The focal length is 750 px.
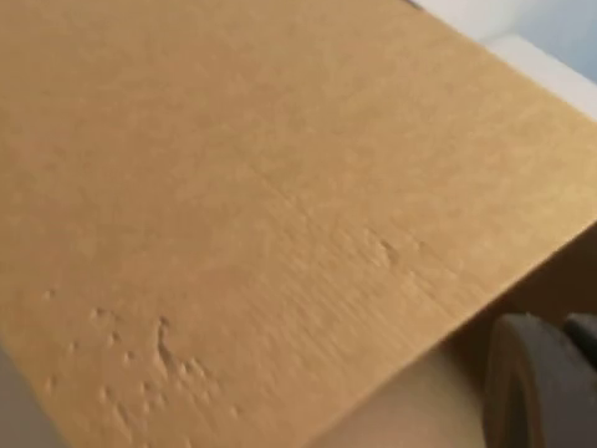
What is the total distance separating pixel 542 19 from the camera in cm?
101.0

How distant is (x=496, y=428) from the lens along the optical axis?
0.368 feet

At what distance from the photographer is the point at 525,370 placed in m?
0.099

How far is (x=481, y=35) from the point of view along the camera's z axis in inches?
36.96

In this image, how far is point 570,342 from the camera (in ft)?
0.350

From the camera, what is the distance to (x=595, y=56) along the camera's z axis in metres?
1.184

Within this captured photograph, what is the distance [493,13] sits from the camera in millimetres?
925

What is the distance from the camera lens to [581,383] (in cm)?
9.5
